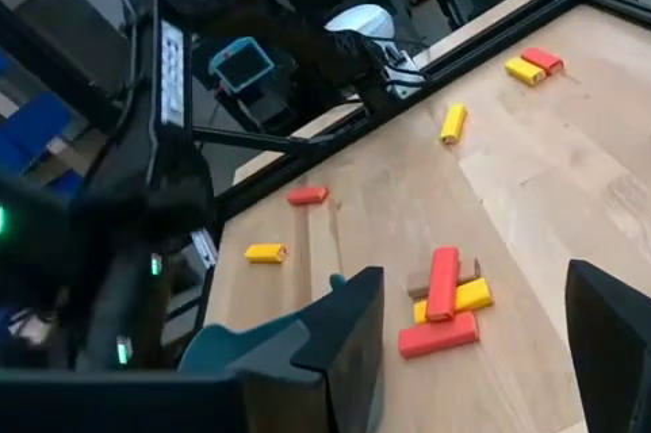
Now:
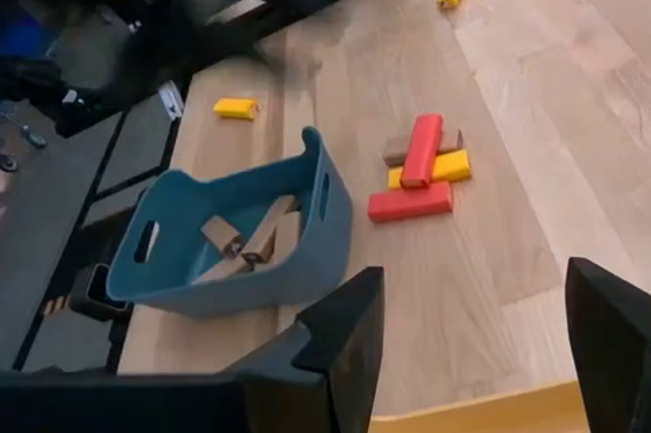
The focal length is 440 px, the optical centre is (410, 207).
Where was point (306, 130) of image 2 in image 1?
[333, 275]
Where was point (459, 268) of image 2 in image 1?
[494, 401]
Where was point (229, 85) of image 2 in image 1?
[258, 232]
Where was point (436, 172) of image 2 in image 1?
[459, 303]
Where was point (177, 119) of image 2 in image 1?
[212, 268]
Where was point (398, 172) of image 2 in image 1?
[423, 306]
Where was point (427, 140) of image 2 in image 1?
[446, 272]
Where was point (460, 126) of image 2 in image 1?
[476, 255]
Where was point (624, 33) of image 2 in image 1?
[612, 151]
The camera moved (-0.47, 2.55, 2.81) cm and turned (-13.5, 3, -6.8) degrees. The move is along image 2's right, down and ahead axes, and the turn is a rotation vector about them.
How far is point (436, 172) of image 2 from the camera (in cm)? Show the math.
Match in image 1: (459, 303)
Lens distortion: small
With the camera's turn undone = (459, 303) rotated by (13.5, -3, 6.8) degrees = (430, 201)
Parallax in y = 201 - 172 = 29 px
Pixels from centre = 201 - 207 = -6 px
Depth = (focal length * move down - pixels from centre * move ahead) / parallax = (440 * 2.55 - (-6) * 2.81) / 29 = (1122 - (-16.86)) / 29 = 1138.86 / 29 = 39.3 cm
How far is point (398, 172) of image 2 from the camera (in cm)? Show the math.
Match in image 1: (423, 306)
Lens distortion: small
With the camera's turn undone = (423, 306) rotated by (13.5, -3, 6.8) degrees = (394, 200)
Parallax in y = 200 - 172 = 28 px
Pixels from centre = 200 - 207 = -7 px
Depth = (focal length * move down - pixels from centre * move ahead) / parallax = (440 * 2.55 - (-7) * 2.81) / 28 = (1122 - (-19.67)) / 28 = 1141.67 / 28 = 40.8 cm
